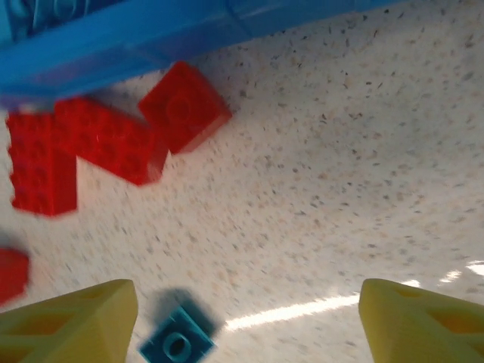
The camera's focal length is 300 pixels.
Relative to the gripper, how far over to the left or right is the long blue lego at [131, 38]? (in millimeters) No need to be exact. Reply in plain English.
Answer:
Probably 42 mm to the left.
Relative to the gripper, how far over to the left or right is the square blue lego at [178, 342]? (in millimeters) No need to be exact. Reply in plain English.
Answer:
Probably 39 mm to the left.
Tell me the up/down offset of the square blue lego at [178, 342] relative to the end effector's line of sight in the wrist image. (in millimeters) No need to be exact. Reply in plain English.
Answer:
It's 86 mm down.
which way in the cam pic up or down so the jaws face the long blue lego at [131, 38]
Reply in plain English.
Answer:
Up from the camera's view.
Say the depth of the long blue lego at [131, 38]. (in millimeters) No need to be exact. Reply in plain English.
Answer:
Around 106 mm.
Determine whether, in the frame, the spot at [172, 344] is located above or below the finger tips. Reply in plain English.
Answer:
The spot at [172, 344] appears below the finger tips in the frame.
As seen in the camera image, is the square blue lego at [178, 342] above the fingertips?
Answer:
No.
